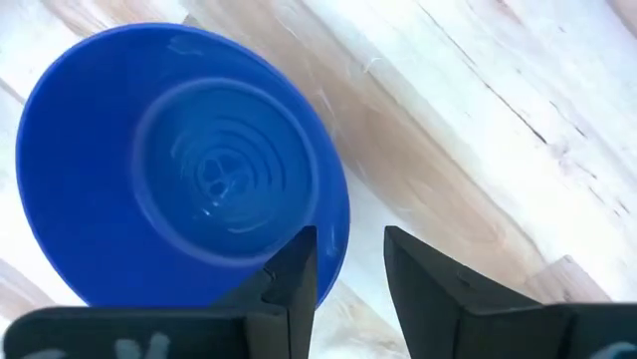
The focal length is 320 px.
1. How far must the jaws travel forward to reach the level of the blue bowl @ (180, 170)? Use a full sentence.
The forward distance from the fingertips along the gripper's axis to the blue bowl @ (180, 170) is 48 millimetres.
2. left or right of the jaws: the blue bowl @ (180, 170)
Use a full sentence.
The lateral correction needed for the blue bowl @ (180, 170) is to the left.
